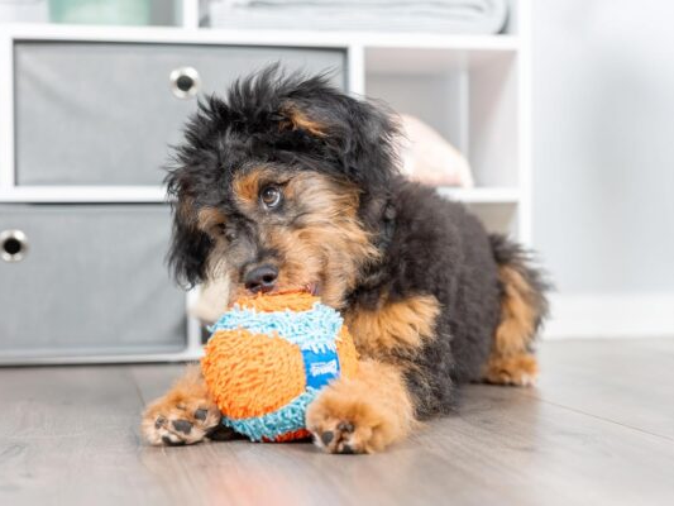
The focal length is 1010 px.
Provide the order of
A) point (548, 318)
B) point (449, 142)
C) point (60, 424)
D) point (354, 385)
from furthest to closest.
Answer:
point (449, 142) > point (548, 318) > point (60, 424) > point (354, 385)

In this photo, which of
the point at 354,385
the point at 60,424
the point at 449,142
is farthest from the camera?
the point at 449,142

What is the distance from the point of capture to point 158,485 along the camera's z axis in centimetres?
151

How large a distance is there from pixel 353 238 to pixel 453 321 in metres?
0.33

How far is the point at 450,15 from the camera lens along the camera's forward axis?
3.36 metres

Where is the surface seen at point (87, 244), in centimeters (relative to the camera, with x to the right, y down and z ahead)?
(-77, -3, 315)

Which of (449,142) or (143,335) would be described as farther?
(449,142)

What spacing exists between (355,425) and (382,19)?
1.98 m

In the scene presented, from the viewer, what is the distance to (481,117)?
12.1ft

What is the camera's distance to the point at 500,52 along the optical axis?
11.2 ft

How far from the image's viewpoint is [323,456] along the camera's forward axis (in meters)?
1.67

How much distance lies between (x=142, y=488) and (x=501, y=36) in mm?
2339

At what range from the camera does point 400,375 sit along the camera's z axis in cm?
199

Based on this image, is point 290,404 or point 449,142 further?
point 449,142

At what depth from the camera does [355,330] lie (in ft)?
6.70

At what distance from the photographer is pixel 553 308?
3936 mm

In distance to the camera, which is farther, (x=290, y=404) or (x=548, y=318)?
(x=548, y=318)

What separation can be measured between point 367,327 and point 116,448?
0.54 meters

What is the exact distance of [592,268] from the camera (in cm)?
403

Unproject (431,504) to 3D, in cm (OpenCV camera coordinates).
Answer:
(13, 34, 136)

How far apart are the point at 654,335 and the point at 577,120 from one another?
2.94 feet

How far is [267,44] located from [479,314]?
131 centimetres

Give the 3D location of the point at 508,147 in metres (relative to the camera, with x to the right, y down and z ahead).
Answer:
(0.59, -0.36, 3.47)
